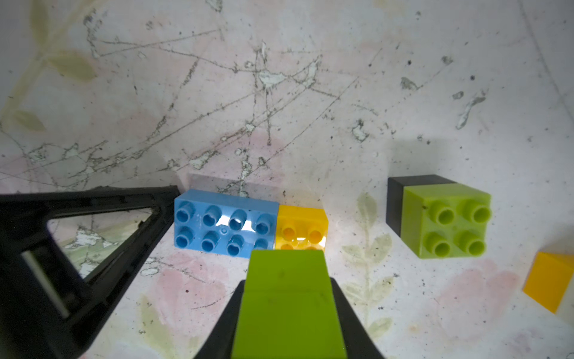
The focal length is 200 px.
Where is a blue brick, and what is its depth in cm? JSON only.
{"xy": [226, 225], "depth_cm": 12.3}
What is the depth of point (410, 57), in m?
0.120
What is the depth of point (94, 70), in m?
0.127
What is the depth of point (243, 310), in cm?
6.6
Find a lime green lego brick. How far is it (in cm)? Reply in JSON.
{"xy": [445, 217], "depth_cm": 9.8}
